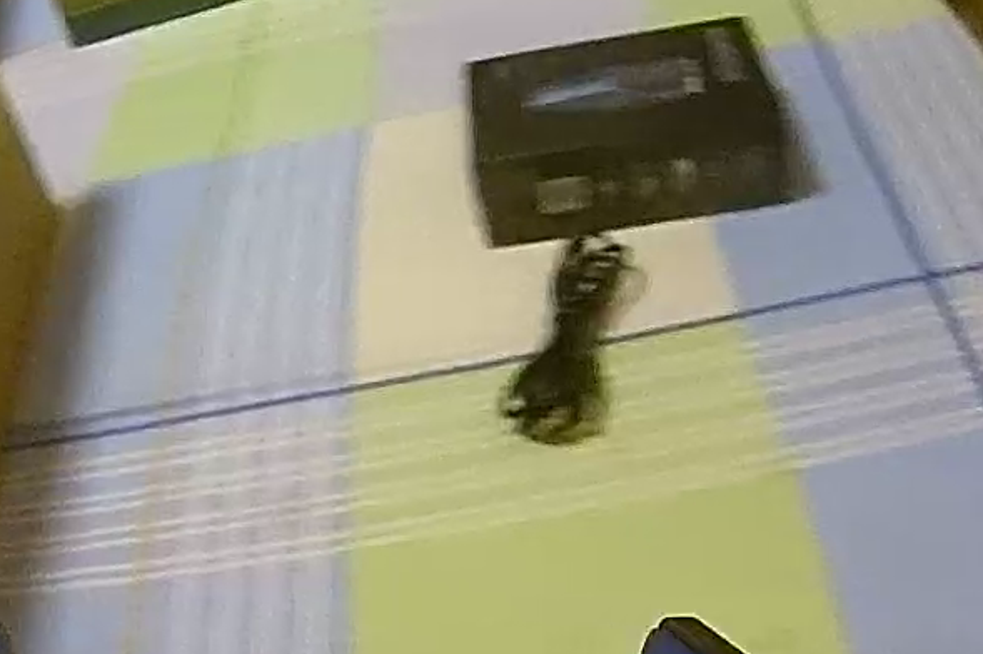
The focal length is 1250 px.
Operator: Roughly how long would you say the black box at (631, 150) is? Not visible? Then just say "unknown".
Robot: 4.9 inches.
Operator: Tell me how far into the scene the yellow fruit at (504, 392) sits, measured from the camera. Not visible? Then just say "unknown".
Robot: unknown
